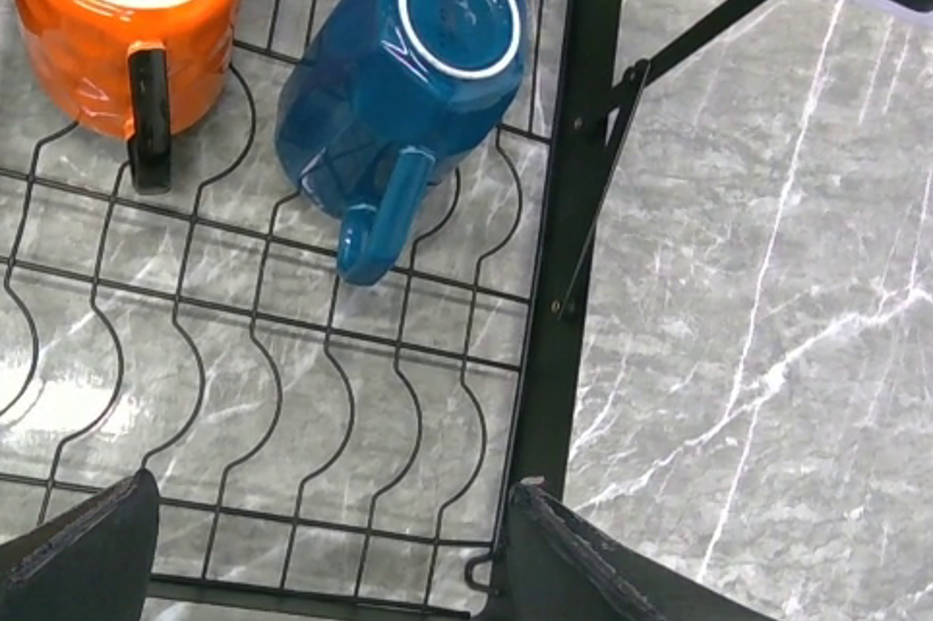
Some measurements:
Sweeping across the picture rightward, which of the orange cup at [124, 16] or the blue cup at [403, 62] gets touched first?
the orange cup
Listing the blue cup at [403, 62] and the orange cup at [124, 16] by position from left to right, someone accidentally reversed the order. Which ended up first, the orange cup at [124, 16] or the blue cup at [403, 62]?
the blue cup
